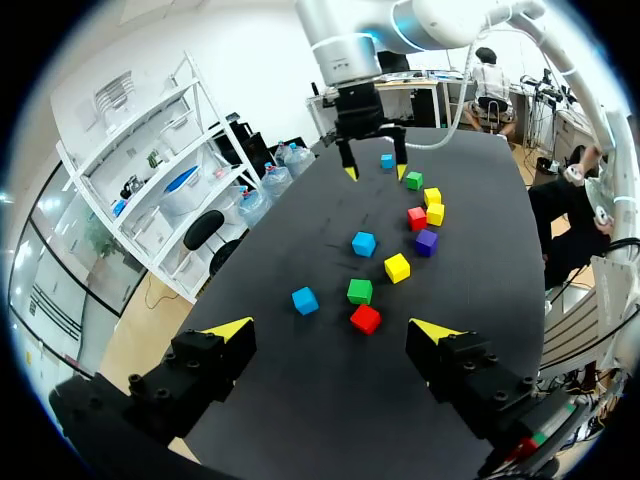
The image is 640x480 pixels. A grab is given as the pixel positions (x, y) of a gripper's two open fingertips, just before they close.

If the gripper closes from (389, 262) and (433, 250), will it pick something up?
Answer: No

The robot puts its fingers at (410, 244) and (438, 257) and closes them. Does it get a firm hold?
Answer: Yes

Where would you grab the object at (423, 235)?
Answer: [[413, 241], [440, 252]]

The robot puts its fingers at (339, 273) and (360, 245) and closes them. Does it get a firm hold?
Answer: No

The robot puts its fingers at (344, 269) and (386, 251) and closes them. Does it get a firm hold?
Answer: No

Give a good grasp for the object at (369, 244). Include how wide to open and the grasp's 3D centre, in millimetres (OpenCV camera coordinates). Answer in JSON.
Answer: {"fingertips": [[344, 256], [384, 238]], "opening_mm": 81, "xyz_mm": [65, 5, 384]}

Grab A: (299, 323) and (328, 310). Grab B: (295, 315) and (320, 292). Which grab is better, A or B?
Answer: B

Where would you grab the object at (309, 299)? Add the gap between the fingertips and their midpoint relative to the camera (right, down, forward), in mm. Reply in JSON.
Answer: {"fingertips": [[294, 310], [321, 296]], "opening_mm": 53, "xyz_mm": [-36, 98, 343]}

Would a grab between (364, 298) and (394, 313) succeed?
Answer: No

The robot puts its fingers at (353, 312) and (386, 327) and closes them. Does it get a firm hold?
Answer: Yes

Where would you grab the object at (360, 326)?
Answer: [[355, 335], [379, 309]]

